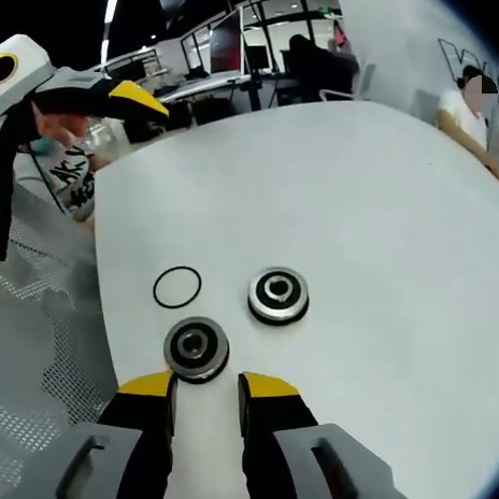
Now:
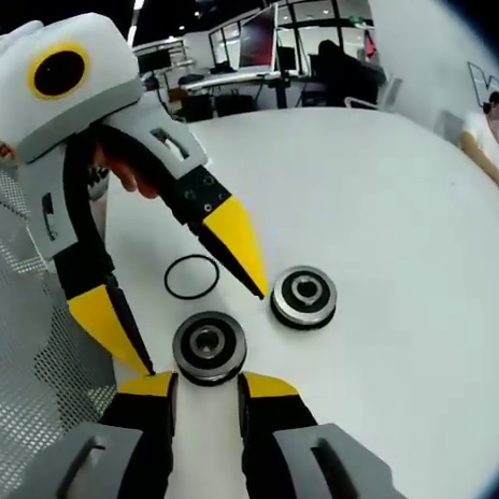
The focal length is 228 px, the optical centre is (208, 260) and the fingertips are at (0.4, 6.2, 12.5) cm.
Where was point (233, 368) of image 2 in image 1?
[219, 366]
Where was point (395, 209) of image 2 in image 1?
[368, 198]
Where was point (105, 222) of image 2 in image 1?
[95, 240]
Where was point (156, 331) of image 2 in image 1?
[149, 338]
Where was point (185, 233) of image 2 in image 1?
[168, 246]
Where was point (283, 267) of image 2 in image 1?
[257, 269]
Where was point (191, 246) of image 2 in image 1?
[175, 258]
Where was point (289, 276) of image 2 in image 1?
[262, 278]
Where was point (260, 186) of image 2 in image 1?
[236, 192]
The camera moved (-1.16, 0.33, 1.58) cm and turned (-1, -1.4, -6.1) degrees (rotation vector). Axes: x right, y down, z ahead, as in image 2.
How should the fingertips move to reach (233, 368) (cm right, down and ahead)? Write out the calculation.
Same point in image 1: (219, 366)
Lens distortion: too large to triangulate
Estimated depth: about 11.0 cm
Right of the camera: about 1.3 cm
Down from the camera: about 5.7 cm
From the fingertips = (right, down, depth) - fingertips = (1.3, 5.7, 11.0) - (0.4, 6.2, 12.5) = (0.9, -0.5, -1.5) cm
Between the fingers? yes
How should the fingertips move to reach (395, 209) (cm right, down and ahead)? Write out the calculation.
Same point in image 1: (368, 198)
Lens distortion: too large to triangulate
Estimated depth: about 18.2 cm
Right of the camera: about 20.3 cm
Down from the camera: about -5.5 cm
From the fingertips = (right, down, depth) - fingertips = (20.3, -5.5, 18.2) - (0.4, 6.2, 12.5) = (19.9, -11.7, 5.7) cm
Between the fingers? no
